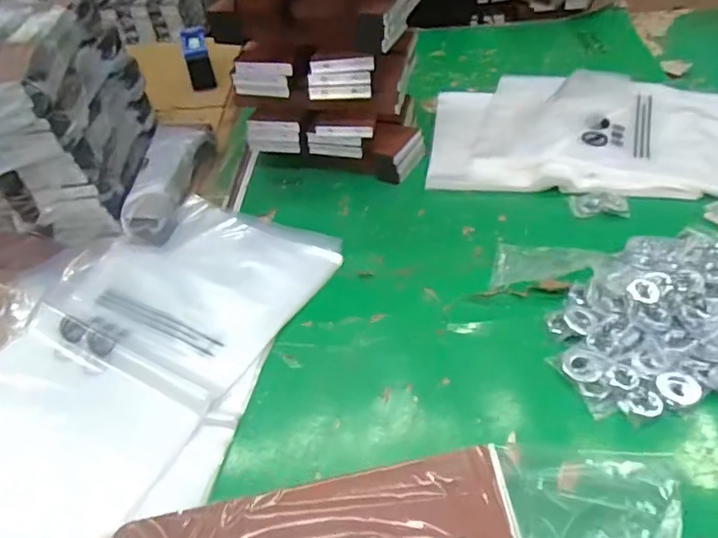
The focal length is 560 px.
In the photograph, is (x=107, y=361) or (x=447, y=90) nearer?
(x=107, y=361)

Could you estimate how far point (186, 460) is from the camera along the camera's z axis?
19.79 inches

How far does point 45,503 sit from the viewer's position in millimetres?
481

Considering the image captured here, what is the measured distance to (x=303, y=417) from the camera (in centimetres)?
53.1

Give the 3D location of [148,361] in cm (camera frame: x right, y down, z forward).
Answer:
(-21.8, 9.6, 57.2)

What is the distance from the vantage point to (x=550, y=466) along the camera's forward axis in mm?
477

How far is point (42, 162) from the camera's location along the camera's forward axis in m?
0.632

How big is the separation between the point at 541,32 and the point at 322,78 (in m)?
0.527

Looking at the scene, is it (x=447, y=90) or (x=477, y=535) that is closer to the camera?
(x=477, y=535)

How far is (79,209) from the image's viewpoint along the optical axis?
67.7 cm

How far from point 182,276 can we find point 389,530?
398mm

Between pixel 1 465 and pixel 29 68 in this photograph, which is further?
pixel 29 68

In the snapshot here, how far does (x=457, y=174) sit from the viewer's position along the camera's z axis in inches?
30.81

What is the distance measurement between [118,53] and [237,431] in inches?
21.25

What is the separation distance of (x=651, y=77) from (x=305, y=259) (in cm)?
64.1

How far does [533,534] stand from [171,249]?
1.676ft

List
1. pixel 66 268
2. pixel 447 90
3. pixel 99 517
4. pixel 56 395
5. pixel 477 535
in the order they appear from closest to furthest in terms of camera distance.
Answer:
pixel 477 535, pixel 99 517, pixel 56 395, pixel 66 268, pixel 447 90

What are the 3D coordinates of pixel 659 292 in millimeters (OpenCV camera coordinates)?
(291, 24, 555)

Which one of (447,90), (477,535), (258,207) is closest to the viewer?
(477,535)

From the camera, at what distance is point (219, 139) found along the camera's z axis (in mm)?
900

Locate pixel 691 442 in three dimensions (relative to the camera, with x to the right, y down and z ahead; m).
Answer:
(0.280, 0.147, 0.480)

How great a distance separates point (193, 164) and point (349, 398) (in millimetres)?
436

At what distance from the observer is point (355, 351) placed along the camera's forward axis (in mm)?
585
